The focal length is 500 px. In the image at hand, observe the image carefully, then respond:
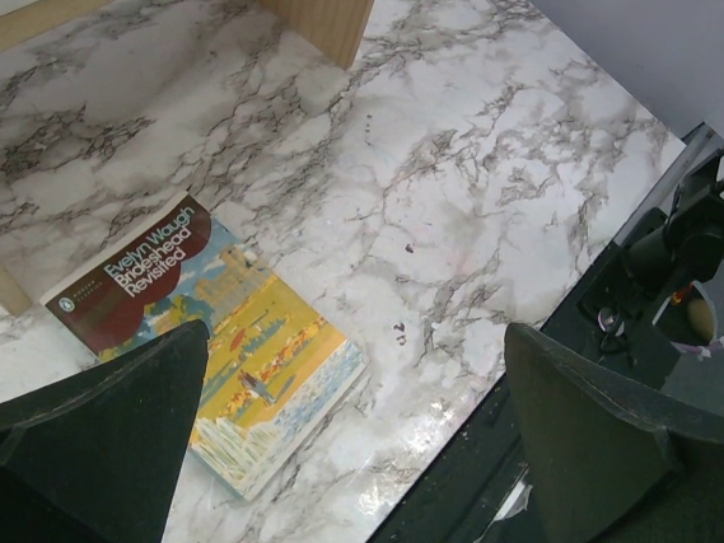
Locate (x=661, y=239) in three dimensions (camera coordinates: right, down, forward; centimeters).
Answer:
(29.3, -3.1, 47.5)

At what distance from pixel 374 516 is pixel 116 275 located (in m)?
0.26

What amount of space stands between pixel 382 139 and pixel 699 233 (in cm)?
30.4

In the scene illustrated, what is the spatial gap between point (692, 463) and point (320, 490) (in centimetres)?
33.6

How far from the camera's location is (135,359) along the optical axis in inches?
4.38

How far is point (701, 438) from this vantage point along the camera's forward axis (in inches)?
2.41

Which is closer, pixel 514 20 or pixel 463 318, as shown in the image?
pixel 463 318

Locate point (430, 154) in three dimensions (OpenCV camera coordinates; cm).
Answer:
(7.3, -12.4, 52.5)

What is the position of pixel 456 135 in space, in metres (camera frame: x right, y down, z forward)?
(0.104, -0.151, 0.548)

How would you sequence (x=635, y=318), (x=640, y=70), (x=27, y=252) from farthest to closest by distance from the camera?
1. (x=640, y=70)
2. (x=635, y=318)
3. (x=27, y=252)

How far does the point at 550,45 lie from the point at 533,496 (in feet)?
1.90

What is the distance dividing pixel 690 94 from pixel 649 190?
188 millimetres

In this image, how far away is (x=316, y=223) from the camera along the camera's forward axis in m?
0.45

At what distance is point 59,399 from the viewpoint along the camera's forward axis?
8.9 cm

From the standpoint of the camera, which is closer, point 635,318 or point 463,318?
point 463,318

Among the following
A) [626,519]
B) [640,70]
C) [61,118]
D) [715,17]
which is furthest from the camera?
[640,70]

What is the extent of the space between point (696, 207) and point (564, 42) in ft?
1.25

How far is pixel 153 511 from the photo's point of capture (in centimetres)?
11.4

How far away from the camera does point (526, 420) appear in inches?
5.03

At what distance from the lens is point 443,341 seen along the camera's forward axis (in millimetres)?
437

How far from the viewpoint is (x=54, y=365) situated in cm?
34.6

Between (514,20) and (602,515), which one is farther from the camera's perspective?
(514,20)

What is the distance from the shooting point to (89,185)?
16.04 inches
